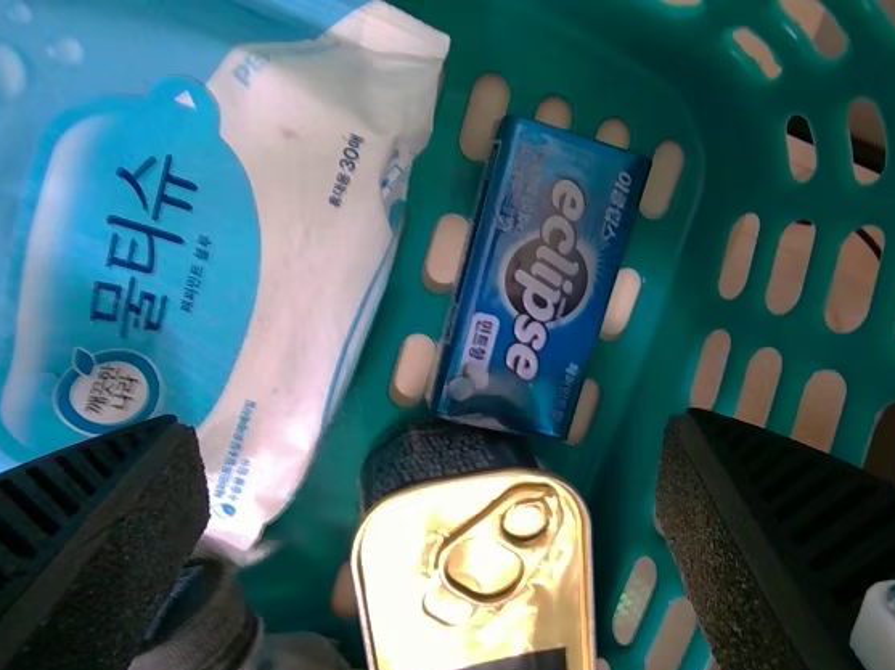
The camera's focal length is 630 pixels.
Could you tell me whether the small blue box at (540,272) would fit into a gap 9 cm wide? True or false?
True.

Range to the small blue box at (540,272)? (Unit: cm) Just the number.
15.7

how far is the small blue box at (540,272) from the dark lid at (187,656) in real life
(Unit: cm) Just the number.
12.2

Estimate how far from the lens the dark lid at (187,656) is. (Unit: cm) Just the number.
13.9

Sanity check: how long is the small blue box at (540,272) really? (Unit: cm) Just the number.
7.5

